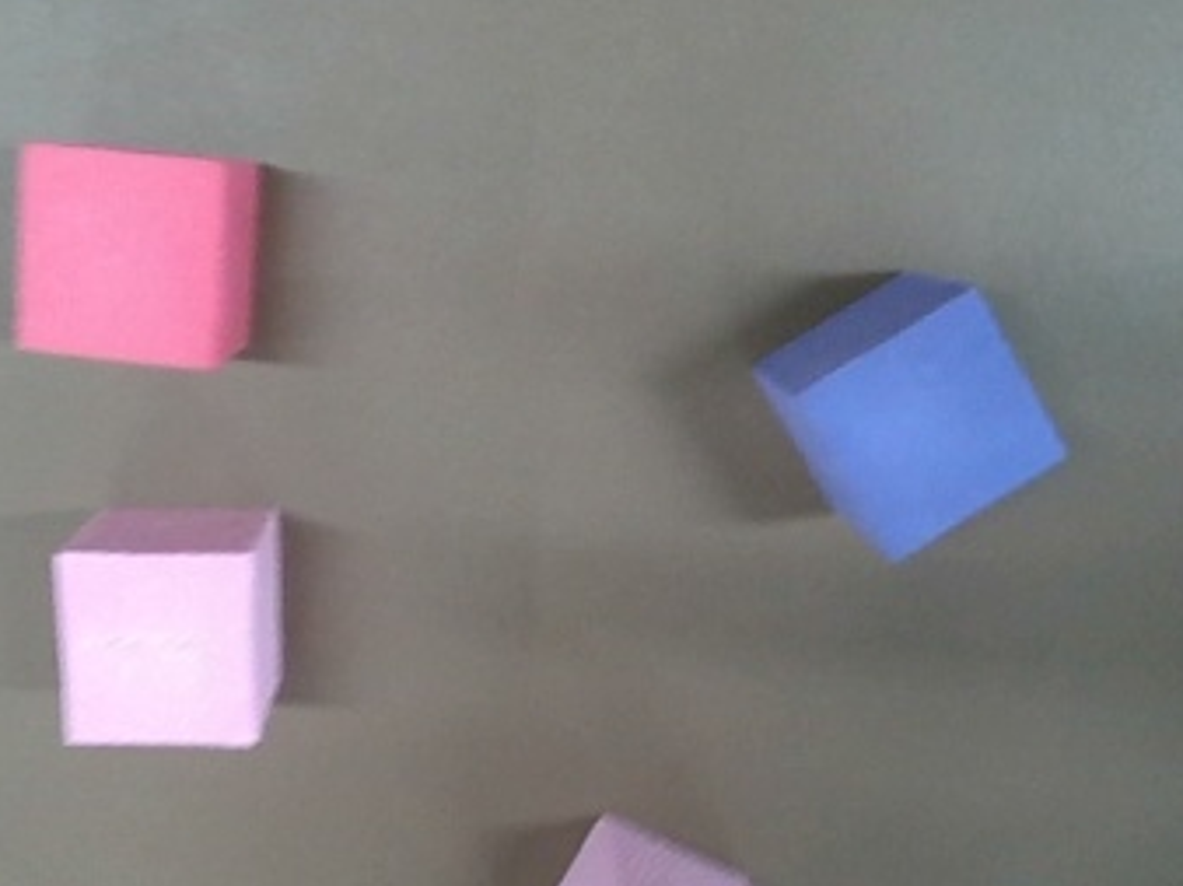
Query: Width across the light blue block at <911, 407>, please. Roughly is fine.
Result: 6 cm.
